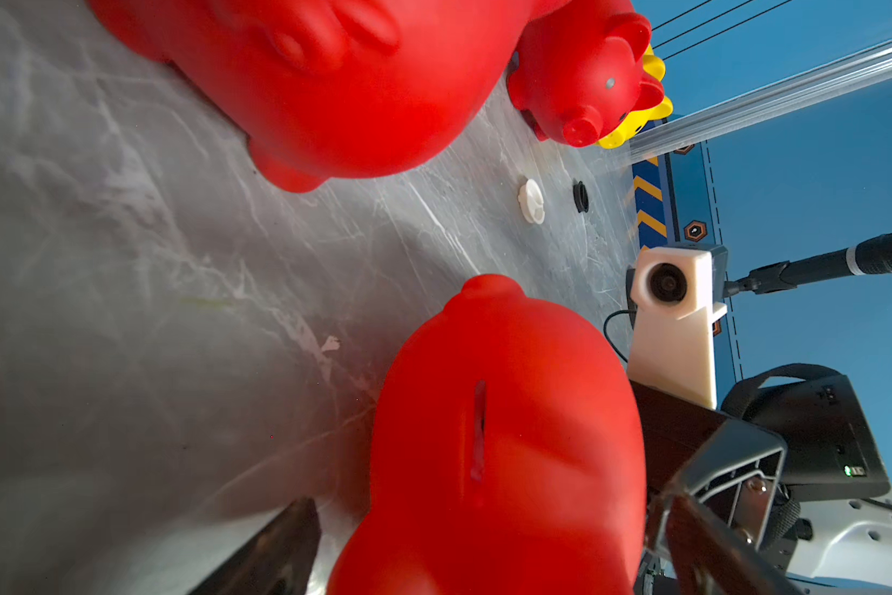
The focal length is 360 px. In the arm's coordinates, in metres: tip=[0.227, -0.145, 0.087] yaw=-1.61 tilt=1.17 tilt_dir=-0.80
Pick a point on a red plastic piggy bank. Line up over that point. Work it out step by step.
Red plastic piggy bank: at (581, 80)
Where the gripper would land: (496, 516)
Error right in the picture ≈ 0.130 m
Error up in the picture ≈ 0.247 m
Picture right, in the arm's axes = (cos(yaw), sin(yaw)) = (cos(-1.61), sin(-1.61)) = (-0.039, -0.999)
Picture up, in the arm's axes = (-sin(yaw), cos(yaw)) = (0.999, -0.039)
Move = error right × picture right + error up × picture up = 0.130 × (-0.039, -0.999) + 0.247 × (0.999, -0.039) = (0.242, -0.140) m
New position = tip + move = (0.227, -0.145) + (0.242, -0.140) = (0.469, -0.285) m
Distance to move = √(0.242² + (-0.140)²) = 0.280 m
Lined up before moving (within 0.02 m)? 0.280 ≥ 0.02, so no
